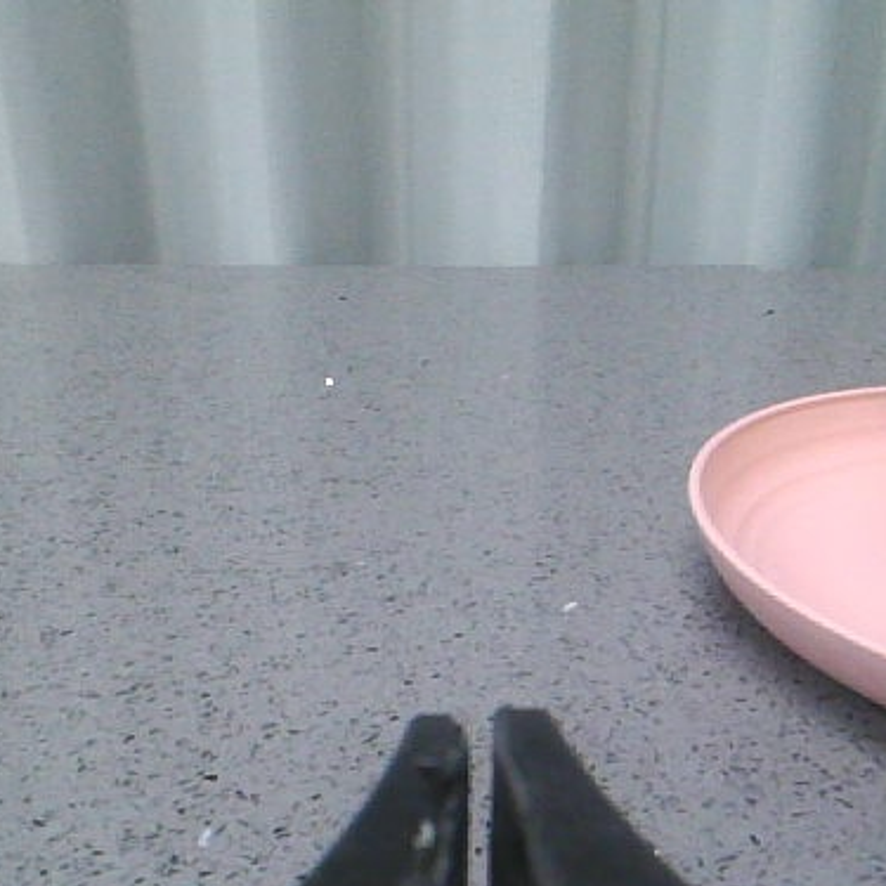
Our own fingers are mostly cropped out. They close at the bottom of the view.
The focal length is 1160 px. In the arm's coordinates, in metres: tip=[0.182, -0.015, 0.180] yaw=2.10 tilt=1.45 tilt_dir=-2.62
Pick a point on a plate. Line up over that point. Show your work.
Plate: pixel (854, 554)
Going straight down, the gripper lands: below the image
Gap right in the image ≈ 0.119 m
Gap up in the image ≈ 0.212 m
Image right, in the arm's axes = (cos(yaw), sin(yaw)) = (cos(2.10), sin(2.10)) = (-0.505, 0.863)
Image up, in the arm's axes = (-sin(yaw), cos(yaw)) = (-0.863, -0.505)
Move = gap right * image right + gap up * image up = 0.119 * (-0.505, 0.863) + 0.212 * (-0.863, -0.505) = (-0.243, -0.004) m
Target = tip + move = (0.182, -0.015) + (-0.243, -0.004) = (-0.061, -0.019) m
Length of the move = sqrt((-0.243)^2 + (-0.004)^2) = 0.243 m
Lined up before the move (within 0.02 m)? 0.243 >= 0.02, so no
